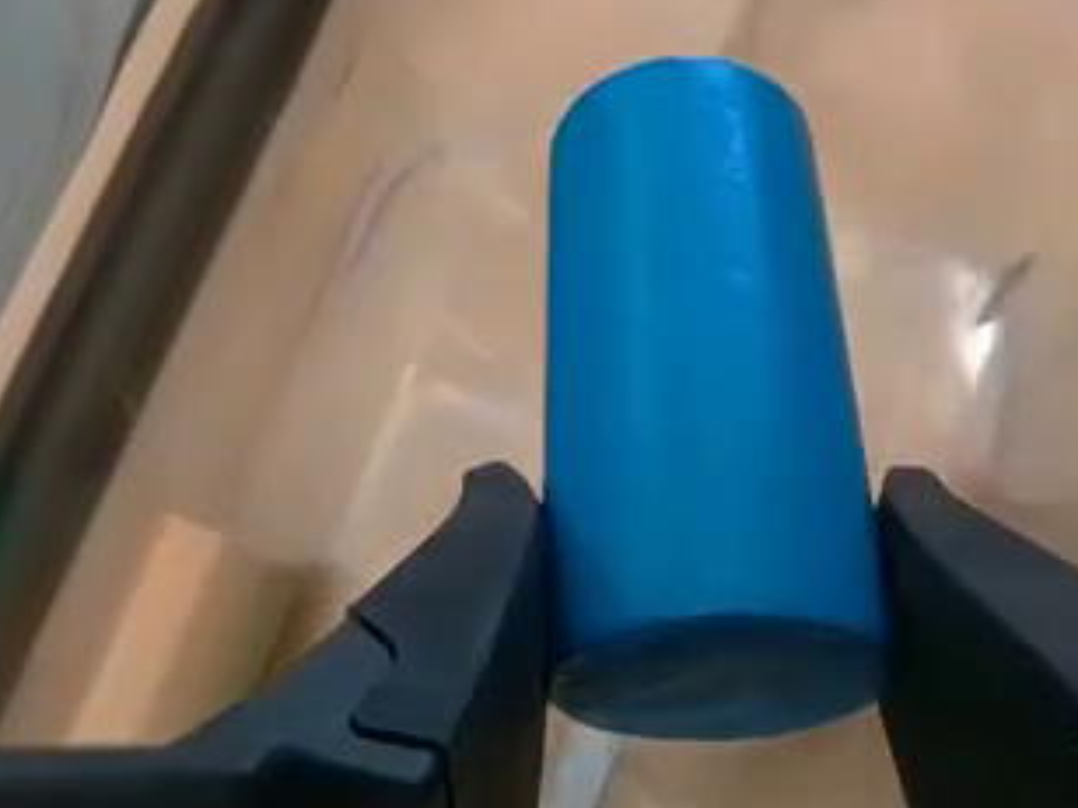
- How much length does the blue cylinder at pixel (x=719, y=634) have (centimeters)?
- It's about 7 cm long.
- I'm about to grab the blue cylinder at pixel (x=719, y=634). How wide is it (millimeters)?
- About 27 mm.
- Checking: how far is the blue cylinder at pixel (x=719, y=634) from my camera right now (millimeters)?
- I'd estimate 85 mm.
